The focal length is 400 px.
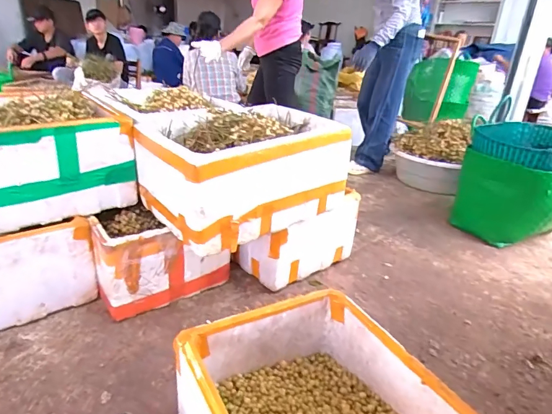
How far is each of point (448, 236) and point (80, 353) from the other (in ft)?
5.301

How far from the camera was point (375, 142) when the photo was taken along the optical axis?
8.066 feet

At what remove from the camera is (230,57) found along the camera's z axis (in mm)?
2320

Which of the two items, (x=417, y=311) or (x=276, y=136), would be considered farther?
(x=417, y=311)

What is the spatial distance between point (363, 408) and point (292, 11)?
1.591 meters

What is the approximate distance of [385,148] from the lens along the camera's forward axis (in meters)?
2.510

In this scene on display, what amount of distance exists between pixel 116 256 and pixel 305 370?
61.1 centimetres

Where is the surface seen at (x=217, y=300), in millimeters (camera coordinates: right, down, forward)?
(-204, 322, 1363)

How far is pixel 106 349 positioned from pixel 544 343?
4.511ft

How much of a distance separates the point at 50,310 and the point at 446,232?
5.603 feet

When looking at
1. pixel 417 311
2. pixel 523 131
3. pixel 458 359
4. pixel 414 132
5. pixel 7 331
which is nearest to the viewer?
pixel 7 331

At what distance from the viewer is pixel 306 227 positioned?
1.332m

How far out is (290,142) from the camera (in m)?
1.160

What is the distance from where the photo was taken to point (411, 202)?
2.216 m

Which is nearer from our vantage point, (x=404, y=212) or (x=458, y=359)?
(x=458, y=359)

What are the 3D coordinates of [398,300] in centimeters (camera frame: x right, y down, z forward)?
(44.4, 34.1, 147.2)

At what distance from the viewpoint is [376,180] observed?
7.964ft

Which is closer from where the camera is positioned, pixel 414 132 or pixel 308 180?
pixel 308 180

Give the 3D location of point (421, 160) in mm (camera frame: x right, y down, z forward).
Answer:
(806, -257, 2255)

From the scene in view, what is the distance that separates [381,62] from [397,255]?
3.742 feet

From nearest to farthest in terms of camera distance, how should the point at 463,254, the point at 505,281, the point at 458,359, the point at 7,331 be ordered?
the point at 7,331
the point at 458,359
the point at 505,281
the point at 463,254

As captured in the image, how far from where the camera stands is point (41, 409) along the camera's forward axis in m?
0.929

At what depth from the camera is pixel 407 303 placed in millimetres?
1460
